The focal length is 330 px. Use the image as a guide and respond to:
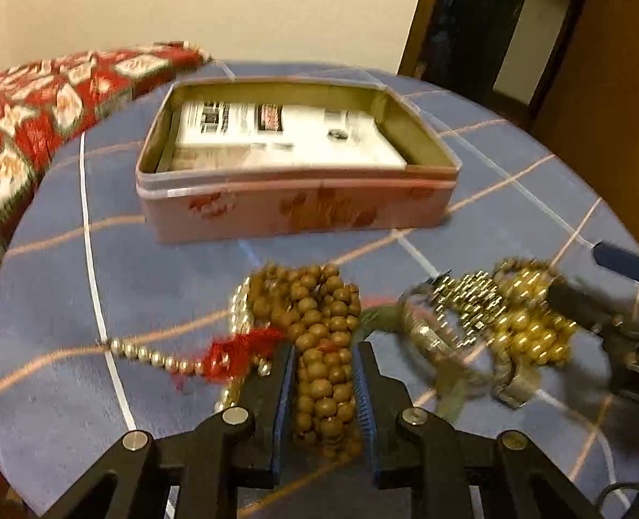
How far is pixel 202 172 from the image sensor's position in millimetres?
158

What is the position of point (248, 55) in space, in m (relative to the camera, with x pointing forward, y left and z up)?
(1.259, 0.318, 0.910)

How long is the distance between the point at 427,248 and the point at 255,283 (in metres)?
0.12

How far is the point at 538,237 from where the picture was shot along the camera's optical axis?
0.24 metres

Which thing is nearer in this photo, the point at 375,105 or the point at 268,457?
the point at 268,457

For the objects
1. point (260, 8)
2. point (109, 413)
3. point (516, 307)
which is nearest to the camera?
point (109, 413)

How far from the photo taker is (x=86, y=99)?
0.31m

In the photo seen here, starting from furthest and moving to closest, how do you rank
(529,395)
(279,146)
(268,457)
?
1. (279,146)
2. (529,395)
3. (268,457)

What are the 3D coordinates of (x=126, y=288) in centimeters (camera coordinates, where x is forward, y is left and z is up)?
(15.4, 10.2, -1.5)

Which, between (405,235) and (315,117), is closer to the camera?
(405,235)

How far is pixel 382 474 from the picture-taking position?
0.06 meters

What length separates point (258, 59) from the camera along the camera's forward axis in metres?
1.27

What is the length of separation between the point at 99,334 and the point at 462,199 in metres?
0.27

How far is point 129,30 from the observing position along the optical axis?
114.6 centimetres

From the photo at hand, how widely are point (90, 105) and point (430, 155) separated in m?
0.40

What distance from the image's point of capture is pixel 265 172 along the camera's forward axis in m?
0.17

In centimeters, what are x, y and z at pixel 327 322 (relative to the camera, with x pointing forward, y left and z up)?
(13.3, -0.3, -2.6)

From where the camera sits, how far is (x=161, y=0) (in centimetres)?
104.2

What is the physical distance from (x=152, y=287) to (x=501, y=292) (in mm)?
198

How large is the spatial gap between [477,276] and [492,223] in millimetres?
82

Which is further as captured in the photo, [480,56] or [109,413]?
[480,56]

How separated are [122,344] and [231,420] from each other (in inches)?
3.59

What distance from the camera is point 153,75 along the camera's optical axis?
0.40 meters
